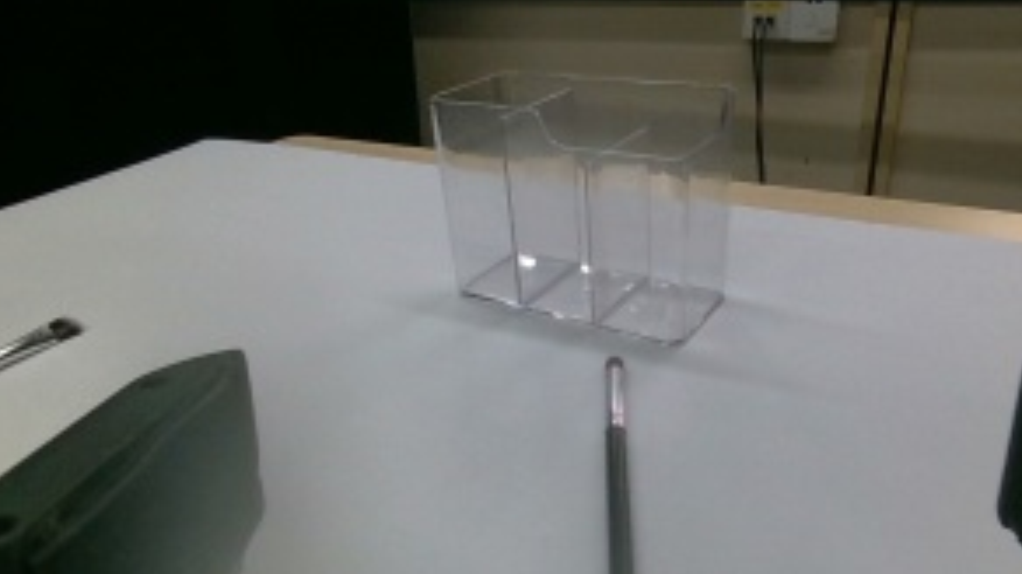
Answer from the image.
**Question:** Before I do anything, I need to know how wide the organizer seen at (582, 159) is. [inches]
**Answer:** 5.2 in.

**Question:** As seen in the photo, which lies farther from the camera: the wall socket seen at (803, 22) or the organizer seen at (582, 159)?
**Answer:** The wall socket.

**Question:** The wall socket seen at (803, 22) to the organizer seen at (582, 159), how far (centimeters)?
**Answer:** 127.5 cm.

